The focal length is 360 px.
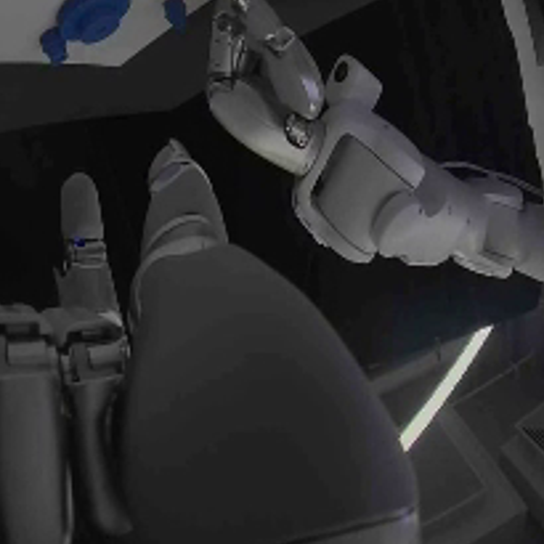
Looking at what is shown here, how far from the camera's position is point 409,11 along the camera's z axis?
1.329 metres

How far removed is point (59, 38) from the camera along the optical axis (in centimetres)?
22.0

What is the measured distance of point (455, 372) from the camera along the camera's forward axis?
173.5 cm

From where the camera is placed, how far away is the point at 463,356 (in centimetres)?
178.5

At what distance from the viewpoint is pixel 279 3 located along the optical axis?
1.556ft

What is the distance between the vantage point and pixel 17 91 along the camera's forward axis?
276 mm

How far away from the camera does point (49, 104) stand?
361mm

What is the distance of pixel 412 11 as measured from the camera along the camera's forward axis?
1.330 metres

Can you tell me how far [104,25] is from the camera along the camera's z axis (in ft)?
0.748
